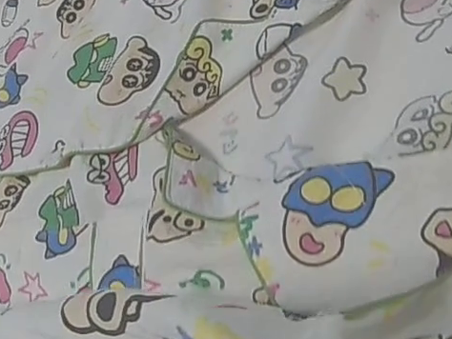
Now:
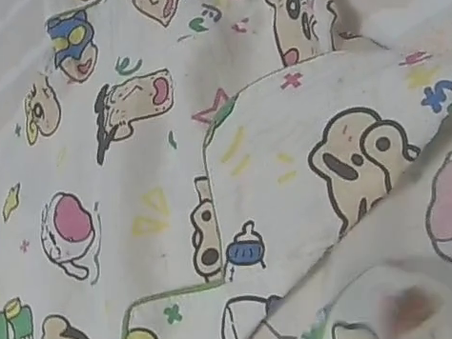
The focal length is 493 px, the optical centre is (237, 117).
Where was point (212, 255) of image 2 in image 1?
[263, 7]
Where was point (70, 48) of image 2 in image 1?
out of view
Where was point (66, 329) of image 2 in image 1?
[143, 47]
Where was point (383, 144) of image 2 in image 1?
out of view
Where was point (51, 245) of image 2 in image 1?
out of view
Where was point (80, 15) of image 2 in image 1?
out of view
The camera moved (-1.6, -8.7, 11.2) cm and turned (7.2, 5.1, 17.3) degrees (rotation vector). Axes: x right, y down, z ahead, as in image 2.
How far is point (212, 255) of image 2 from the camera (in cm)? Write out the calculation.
In image 1: (263, 7)
Lens distortion: small
Corrected for the turn = (263, 7) rotated by (-7.2, -5.1, -17.3) degrees = (196, 73)
Disparity in y = 73 - 255 = -182 px
Pixels from centre = 73 - 117 = -44 px
Depth = (focal length · move down - pixels from centre · move ahead) / disparity = (493 · (-8.7) - (-44) · 11.2) / (-182) = (-4289.1 - (-492.8)) / (-182) = -3796.3 / (-182) = 20.9 cm
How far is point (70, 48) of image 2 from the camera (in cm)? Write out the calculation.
In image 1: out of view, so can't triangulate
Estimated depth ≈ 29.8 cm
